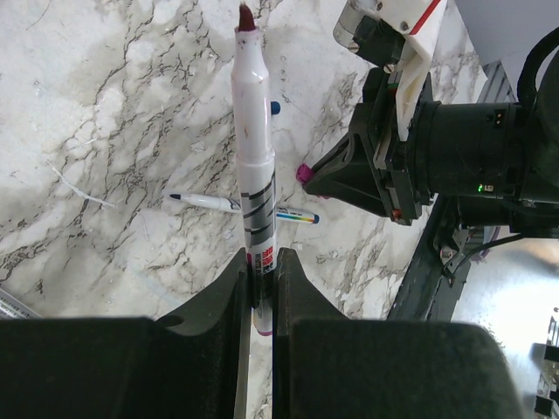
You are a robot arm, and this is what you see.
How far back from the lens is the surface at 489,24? approximately 55.6 centimeters
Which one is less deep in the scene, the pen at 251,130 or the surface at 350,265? the pen at 251,130
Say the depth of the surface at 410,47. approximately 16.5 centimeters
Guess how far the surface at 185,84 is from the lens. approximately 24.5 centimeters
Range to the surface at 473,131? approximately 19.2 centimeters
